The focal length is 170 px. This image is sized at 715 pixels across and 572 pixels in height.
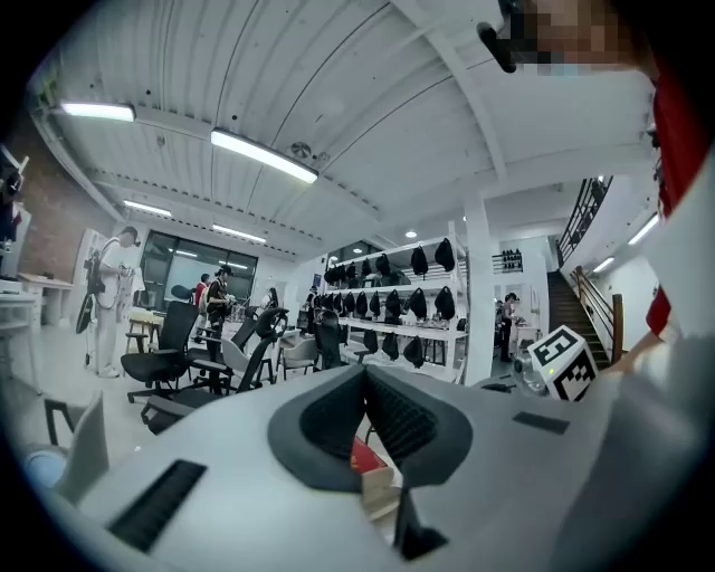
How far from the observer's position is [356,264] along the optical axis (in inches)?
88.11

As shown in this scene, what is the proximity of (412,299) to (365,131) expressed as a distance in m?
1.74

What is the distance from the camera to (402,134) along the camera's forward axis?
1356mm

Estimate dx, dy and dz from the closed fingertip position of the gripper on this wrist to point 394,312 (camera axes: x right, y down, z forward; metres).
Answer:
(0.326, 0.216, 1.477)

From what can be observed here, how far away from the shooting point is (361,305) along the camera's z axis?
1.94 m

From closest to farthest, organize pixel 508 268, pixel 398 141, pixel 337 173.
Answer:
pixel 398 141
pixel 337 173
pixel 508 268

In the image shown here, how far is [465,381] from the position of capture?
1.39m

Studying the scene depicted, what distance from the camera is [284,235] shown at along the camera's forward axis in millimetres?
3600

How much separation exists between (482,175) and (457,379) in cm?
231.2

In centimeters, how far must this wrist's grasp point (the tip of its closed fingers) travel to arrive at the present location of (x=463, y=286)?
166.7

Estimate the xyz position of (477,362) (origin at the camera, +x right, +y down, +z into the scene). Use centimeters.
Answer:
(116.6, 78.0, 139.1)

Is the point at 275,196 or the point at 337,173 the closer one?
the point at 337,173

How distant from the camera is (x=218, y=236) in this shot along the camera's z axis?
12.050 feet

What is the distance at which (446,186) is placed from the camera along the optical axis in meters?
1.94

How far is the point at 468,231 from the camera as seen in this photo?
163.8 cm

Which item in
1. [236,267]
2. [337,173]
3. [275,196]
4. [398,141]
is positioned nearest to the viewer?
[398,141]

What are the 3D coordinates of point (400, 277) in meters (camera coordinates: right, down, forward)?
(0.456, -0.076, 1.876)

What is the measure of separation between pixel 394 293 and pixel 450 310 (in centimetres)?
58.2

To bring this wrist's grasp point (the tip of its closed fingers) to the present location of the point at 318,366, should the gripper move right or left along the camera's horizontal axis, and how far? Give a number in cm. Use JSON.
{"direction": "left", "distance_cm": 45.3}

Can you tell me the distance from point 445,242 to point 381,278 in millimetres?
876

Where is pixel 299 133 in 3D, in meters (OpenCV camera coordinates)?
(-0.643, -1.615, 1.387)

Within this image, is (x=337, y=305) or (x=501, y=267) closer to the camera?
(x=337, y=305)

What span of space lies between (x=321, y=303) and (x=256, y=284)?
108.31 inches

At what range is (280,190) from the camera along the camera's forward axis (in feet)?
7.69

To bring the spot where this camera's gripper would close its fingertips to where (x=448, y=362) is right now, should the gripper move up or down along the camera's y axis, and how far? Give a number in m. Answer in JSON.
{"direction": "down", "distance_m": 0.560}

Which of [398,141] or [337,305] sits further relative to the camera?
[337,305]

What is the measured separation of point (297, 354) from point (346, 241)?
2.55 metres
